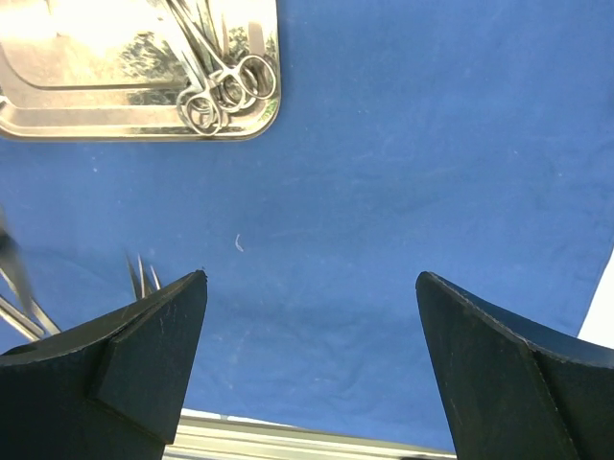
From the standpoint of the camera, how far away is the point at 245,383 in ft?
1.319

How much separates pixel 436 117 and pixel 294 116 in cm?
9.5

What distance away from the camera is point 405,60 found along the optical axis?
23.3 centimetres

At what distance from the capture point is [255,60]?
24.2 cm

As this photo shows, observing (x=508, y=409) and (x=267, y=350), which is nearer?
(x=508, y=409)

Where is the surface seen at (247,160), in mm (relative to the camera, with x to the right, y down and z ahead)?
(-50, -56, 279)

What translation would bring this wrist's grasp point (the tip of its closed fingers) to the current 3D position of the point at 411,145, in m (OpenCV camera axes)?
(0.067, -0.080, 0.107)

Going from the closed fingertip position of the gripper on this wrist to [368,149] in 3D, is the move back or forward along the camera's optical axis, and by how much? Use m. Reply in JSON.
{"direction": "forward", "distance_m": 0.113}

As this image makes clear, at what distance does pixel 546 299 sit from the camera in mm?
295

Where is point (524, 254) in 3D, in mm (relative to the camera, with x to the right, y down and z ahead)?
(157, 14, 281)

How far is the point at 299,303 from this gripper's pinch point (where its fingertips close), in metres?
0.189

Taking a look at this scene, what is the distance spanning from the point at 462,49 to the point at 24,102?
31.4 centimetres

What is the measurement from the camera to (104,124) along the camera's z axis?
280 millimetres

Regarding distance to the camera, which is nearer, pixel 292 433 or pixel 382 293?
pixel 382 293

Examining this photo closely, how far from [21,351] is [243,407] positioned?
15.37 inches

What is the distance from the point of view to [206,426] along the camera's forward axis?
17.94 inches

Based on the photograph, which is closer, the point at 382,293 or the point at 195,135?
the point at 195,135

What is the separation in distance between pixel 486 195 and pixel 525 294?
0.303ft

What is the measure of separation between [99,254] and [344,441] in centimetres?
33.1

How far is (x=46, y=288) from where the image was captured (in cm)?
37.8

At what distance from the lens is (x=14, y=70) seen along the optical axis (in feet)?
0.890

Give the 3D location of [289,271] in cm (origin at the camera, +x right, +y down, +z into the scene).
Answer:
(-2.2, 3.0, 31.9)

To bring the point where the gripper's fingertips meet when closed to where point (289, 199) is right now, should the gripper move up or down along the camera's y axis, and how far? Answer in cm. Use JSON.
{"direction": "up", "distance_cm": 4.6}

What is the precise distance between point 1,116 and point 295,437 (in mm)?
424

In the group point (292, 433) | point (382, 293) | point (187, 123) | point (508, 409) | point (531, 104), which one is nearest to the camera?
point (508, 409)

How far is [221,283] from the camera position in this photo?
33.7 cm

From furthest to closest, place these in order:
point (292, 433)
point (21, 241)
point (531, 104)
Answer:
1. point (292, 433)
2. point (21, 241)
3. point (531, 104)
